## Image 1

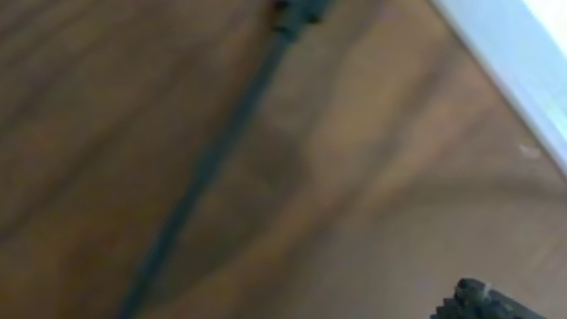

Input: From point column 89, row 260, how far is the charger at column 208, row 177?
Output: Around 1.3 inches.
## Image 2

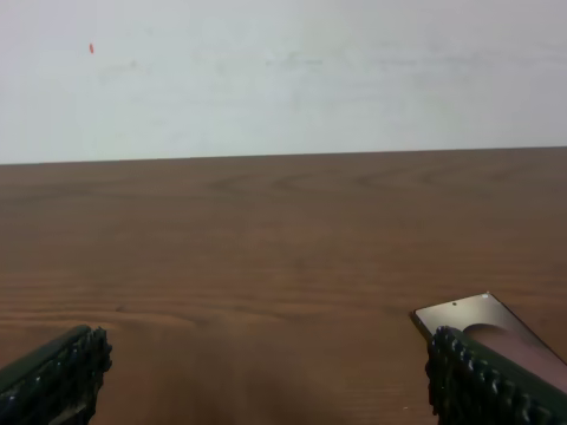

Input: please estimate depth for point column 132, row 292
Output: Close to 13.6 inches.
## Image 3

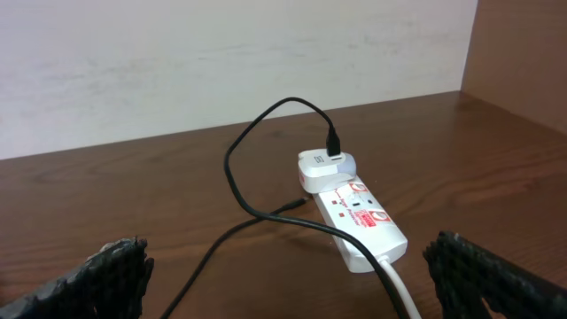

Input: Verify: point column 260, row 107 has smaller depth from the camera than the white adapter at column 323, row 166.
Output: Nope
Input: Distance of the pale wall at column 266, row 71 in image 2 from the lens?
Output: It's 22.0 inches away.
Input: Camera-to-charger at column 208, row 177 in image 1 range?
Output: The depth is 4.7 inches.
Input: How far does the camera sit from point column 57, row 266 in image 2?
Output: The camera is 14.8 inches from point column 57, row 266 in image 2.
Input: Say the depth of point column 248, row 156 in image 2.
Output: About 24.3 inches.
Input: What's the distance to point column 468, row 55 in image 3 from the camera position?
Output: About 24.8 inches from the camera.
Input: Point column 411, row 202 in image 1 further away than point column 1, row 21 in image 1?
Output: Yep
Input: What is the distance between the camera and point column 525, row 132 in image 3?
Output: 18.6 inches or so.
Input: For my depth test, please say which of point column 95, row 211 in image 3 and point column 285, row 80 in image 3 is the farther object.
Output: I think point column 285, row 80 in image 3.
